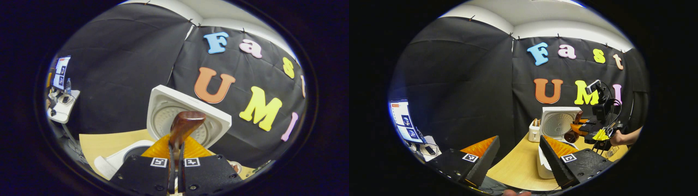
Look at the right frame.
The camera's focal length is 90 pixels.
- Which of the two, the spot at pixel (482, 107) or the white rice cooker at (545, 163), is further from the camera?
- The spot at pixel (482, 107)
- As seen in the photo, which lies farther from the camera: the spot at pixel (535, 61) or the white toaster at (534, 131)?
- The spot at pixel (535, 61)
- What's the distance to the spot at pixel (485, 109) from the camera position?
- About 29.4 in
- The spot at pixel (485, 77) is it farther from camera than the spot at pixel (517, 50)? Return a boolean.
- False
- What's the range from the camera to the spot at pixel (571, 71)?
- About 32.4 in
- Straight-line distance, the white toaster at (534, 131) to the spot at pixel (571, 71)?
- About 31.9 in
